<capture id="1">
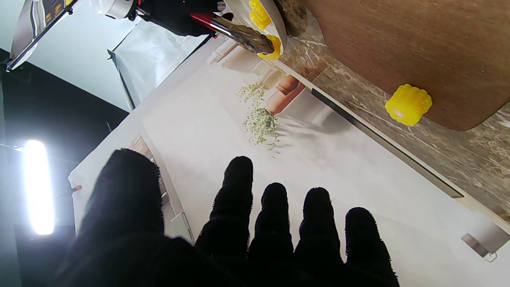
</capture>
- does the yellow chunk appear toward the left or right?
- Right
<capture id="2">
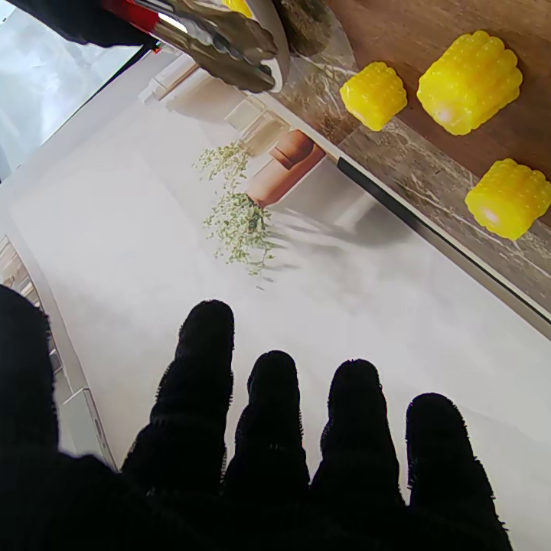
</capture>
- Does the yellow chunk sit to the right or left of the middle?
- Right
